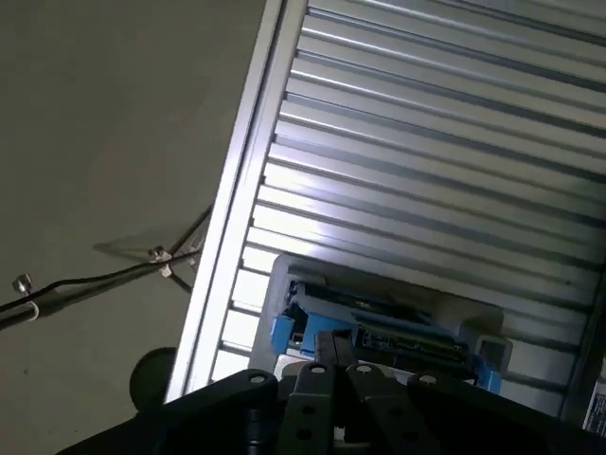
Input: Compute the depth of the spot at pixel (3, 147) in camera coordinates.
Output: 118.2 cm
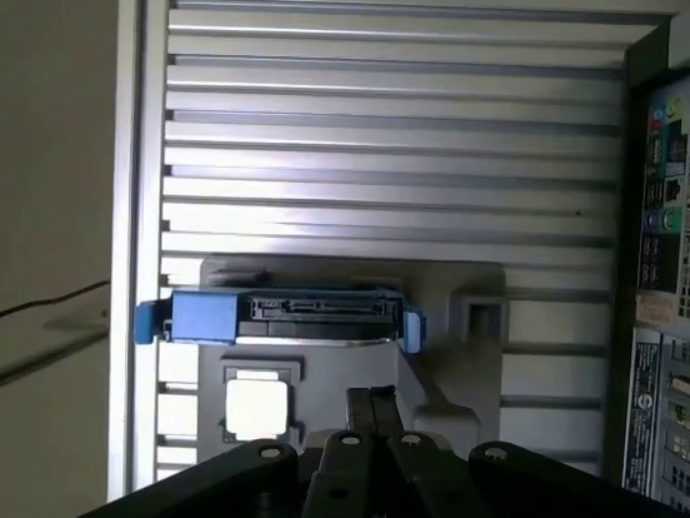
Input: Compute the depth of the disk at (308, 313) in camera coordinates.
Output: 20.3 cm
